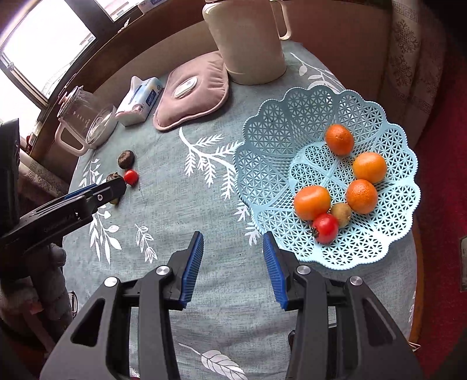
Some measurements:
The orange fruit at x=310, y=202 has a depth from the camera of 17 cm.
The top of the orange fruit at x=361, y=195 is 4 cm above the tabletop.
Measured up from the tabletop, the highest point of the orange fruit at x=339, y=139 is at 4 cm.
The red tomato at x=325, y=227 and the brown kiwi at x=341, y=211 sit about 3 cm from each other.
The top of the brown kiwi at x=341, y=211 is 3 cm above the tabletop.
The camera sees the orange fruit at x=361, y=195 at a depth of 15 cm.
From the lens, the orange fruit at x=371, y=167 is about 15 cm away.
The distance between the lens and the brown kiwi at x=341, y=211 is 16 cm.
